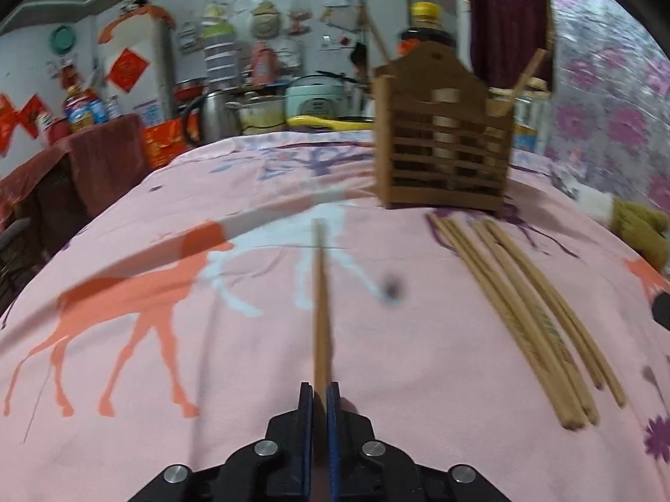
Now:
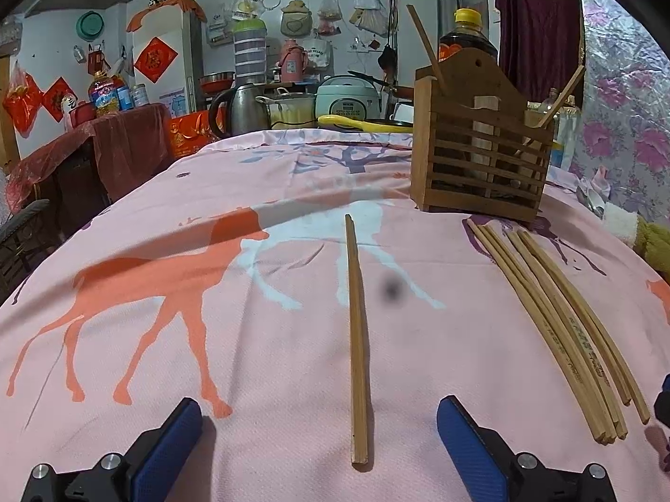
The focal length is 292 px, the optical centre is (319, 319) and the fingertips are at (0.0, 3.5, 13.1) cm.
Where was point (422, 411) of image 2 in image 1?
[380, 405]
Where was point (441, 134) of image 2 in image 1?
[400, 131]
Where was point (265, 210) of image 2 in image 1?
[229, 221]
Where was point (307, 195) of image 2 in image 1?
[270, 202]
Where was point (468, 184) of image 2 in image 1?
[430, 178]
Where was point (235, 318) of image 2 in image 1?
[202, 328]
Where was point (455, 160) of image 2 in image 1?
[416, 156]
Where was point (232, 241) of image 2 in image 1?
[200, 254]
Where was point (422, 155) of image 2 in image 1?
[382, 154]
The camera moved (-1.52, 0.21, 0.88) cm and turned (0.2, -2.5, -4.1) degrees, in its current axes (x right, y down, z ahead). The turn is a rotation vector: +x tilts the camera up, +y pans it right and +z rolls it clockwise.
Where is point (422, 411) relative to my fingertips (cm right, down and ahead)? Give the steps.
Same point in image 1: (380, 405)
Lens distortion: too large to triangulate
Estimated depth: about 11.3 cm
Right of the camera: about 4.3 cm
Down from the camera: about 3.9 cm
From the fingertips = (right, down, depth) - fingertips = (4.3, 3.9, 11.3) - (0.0, 3.5, 13.1) = (4.3, 0.4, -1.8) cm
Between the fingers? maybe
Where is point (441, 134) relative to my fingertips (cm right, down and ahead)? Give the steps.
Same point in image 1: (400, 131)
Lens distortion: too large to triangulate
Estimated depth: about 21.0 cm
Right of the camera: about 11.1 cm
Down from the camera: about -17.0 cm
From the fingertips = (right, down, depth) - fingertips = (11.1, -17.0, 21.0) - (0.0, 3.5, 13.1) = (11.1, -20.5, 7.9) cm
Between the fingers? no
